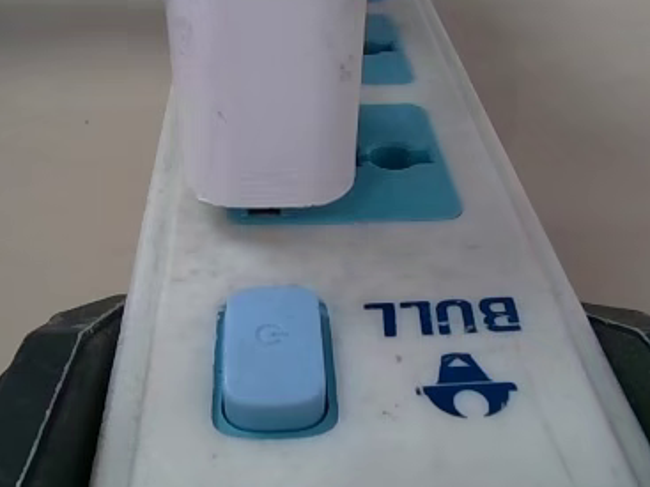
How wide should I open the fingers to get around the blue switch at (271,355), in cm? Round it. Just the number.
1
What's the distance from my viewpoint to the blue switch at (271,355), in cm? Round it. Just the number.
7
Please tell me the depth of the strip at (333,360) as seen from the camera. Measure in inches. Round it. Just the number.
3
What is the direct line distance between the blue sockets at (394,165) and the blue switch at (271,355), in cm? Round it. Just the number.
5
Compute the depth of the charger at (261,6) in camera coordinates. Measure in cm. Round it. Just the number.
7
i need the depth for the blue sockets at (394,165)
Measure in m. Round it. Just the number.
0.11
